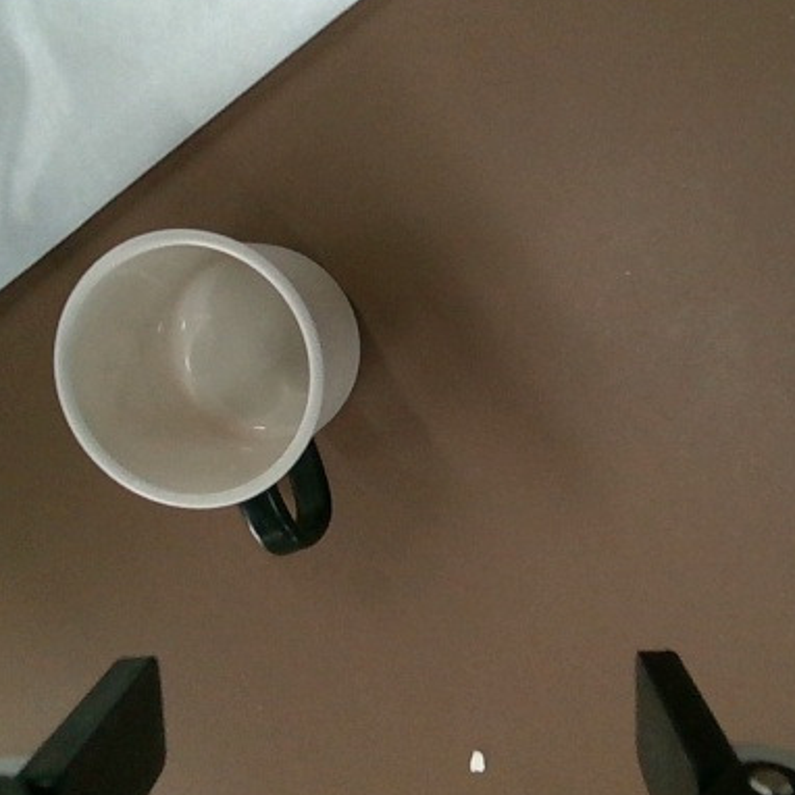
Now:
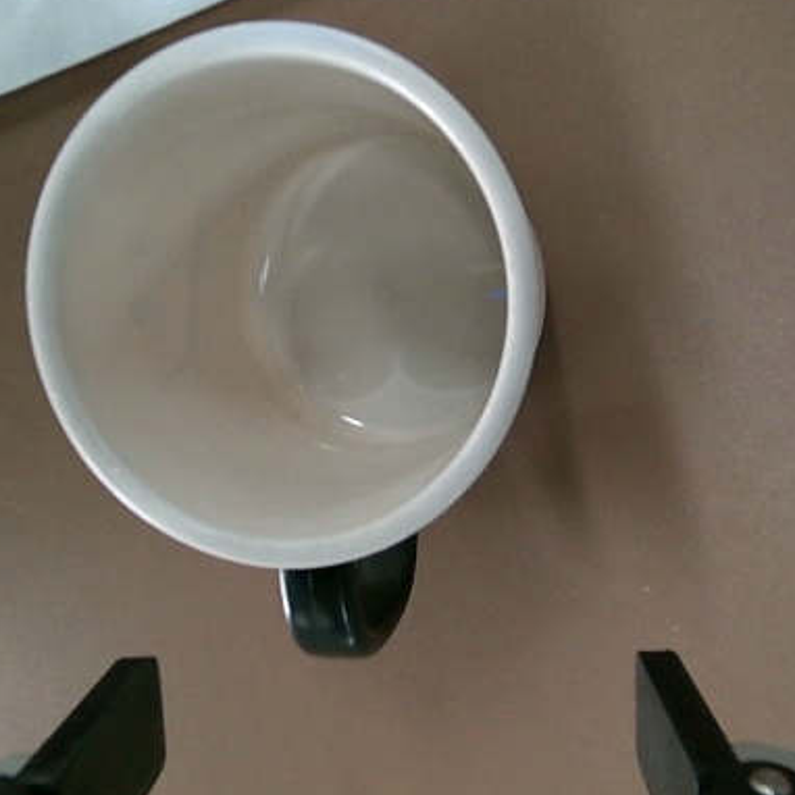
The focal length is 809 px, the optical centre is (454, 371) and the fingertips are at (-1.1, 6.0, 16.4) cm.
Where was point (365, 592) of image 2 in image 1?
[302, 517]
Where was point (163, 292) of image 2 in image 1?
[131, 386]
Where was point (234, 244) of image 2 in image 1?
[161, 346]
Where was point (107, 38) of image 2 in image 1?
[45, 246]
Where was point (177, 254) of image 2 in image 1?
[132, 363]
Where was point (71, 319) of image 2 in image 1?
[90, 415]
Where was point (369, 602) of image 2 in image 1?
[305, 521]
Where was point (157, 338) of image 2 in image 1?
[137, 412]
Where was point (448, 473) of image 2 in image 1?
[305, 426]
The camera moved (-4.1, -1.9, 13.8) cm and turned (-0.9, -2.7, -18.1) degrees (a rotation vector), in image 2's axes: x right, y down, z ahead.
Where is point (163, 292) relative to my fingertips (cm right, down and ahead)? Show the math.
Match in image 1: (131, 386)
Lens distortion: small, but the point shifts too little to triangulate reliably
Estimated depth ≈ 19.2 cm
Right of the camera = (x - centre x) × depth / focal length = (163 - 454) × 19.2 / 809 = -6.9 cm
Down from the camera = (y - centre y) × depth / focal length = (292 - 371) × 19.2 / 809 = -1.9 cm
Offset = (right, down, depth) - fingertips = (-6.9, -1.9, 19.2) - (-1.1, 6.0, 16.4) = (-5.8, -7.9, 2.8) cm
Is that point where the fingertips would close? no
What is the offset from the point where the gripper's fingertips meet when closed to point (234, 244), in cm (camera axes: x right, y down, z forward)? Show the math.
Match in image 1: (161, 346)
Lens distortion: small
Without the rotation = (161, 346) rotated by (0.9, 2.7, 18.1) degrees = (226, 251)
Disparity in x = 226 - 234 = -8 px, too small to triangulate
Estimated depth ≈ 21.8 cm
Right of the camera = (x - centre x) × depth / focal length = (234 - 454) × 21.8 / 809 = -5.9 cm
Down from the camera = (y - centre y) × depth / focal length = (244 - 371) × 21.8 / 809 = -3.4 cm
Offset = (right, down, depth) - fingertips = (-5.9, -3.4, 21.8) - (-1.1, 6.0, 16.4) = (-4.8, -9.4, 5.4) cm
Is that point where the fingertips would close? no
